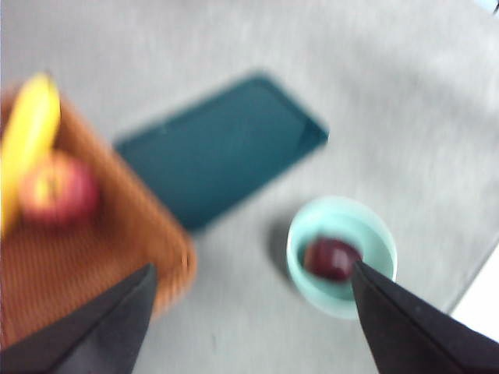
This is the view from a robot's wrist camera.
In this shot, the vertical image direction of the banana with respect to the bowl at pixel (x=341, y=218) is up.
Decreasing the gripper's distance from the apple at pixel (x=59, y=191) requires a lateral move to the left.
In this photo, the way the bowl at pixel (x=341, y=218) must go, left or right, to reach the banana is left.
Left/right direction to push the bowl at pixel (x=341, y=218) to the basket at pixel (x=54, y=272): left.
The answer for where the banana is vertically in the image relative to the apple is up.
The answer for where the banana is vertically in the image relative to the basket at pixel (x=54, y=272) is up.
